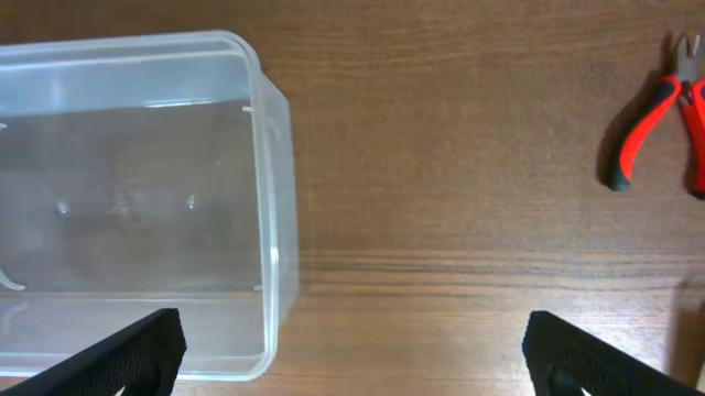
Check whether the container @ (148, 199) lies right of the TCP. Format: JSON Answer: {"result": false}
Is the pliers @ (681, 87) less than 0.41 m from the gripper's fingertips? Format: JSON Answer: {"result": true}
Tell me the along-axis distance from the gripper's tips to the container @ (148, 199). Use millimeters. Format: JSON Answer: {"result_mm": 197}
